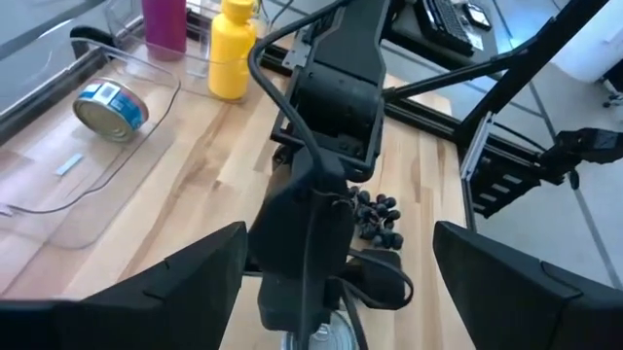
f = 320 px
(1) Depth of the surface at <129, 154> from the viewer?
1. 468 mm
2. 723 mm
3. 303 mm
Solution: 1
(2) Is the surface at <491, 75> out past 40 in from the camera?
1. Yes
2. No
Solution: 2
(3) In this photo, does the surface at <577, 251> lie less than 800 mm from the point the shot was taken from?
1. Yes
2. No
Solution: 2
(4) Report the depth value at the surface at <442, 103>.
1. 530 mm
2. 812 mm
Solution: 2
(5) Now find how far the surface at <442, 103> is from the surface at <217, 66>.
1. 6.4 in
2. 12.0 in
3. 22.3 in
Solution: 3
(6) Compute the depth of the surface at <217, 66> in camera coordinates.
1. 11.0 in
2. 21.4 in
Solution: 2
